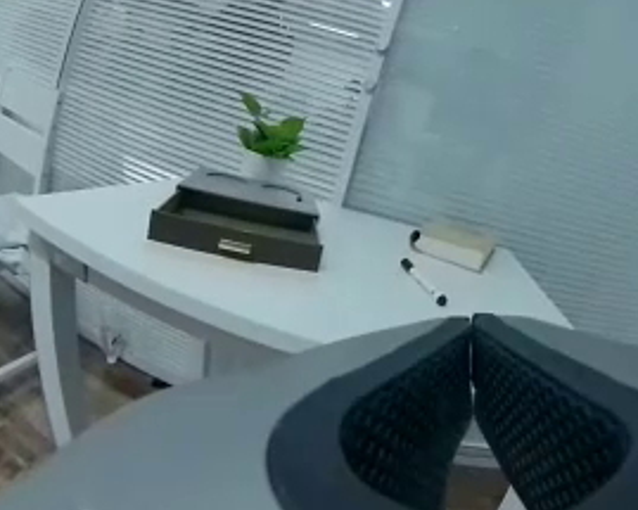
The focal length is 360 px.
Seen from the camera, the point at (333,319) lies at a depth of 17 inches.
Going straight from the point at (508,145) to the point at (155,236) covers 31 inches.
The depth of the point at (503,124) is 31 inches.
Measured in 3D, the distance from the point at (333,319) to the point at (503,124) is 27 inches.
